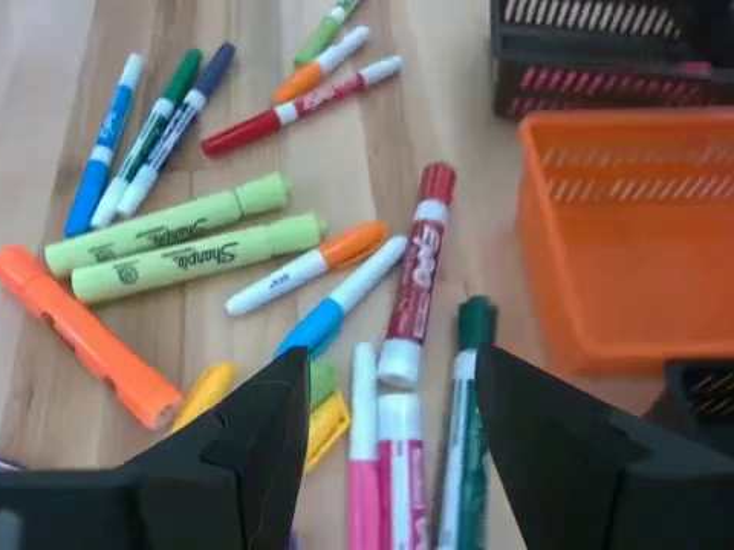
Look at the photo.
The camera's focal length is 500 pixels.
If the gripper's fingertips can go 44 cm, is the red marker located at (263, 124) too far away to reach in a straight line? Return JSON.
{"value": false}
What horizontal direction in the frame should the orange bin located at (675, 214) be shifted so that it lines up with the gripper? Return JSON.
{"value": "left"}
Which of the two, the pink marker located at (399, 425) or the orange marker located at (149, 394), is closer to the gripper's fingertips right now? Return JSON.
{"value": "pink marker"}
